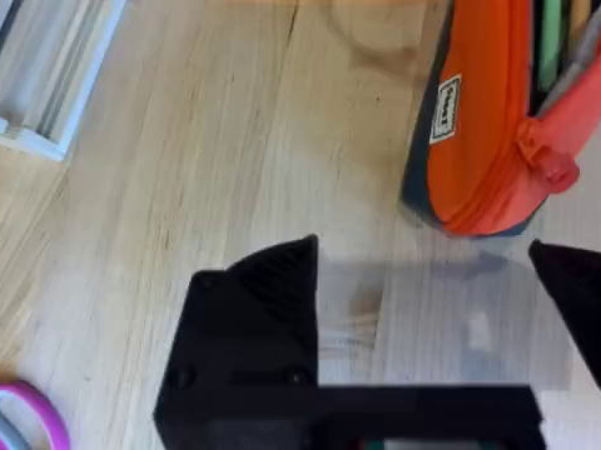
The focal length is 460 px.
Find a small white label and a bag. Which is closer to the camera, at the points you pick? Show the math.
Small white label: pixel (445, 118), depth ~ 26.1 cm
Bag: pixel (495, 150), depth ~ 22.0 cm
Depths: 22.0 < 26.1
Closer to the camera: bag
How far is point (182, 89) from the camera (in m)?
0.327
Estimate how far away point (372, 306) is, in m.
0.287
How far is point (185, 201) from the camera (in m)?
0.312
